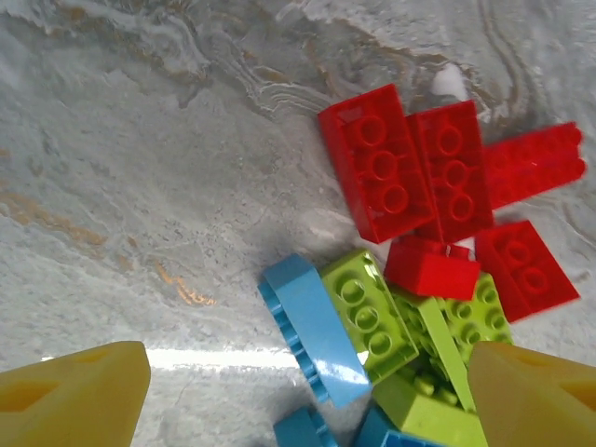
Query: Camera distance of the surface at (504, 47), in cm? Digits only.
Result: 19.5
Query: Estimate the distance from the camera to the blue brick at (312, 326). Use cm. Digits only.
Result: 15.1
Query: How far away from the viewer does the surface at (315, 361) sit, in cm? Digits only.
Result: 15.3
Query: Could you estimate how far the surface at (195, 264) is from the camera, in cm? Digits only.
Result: 16.6
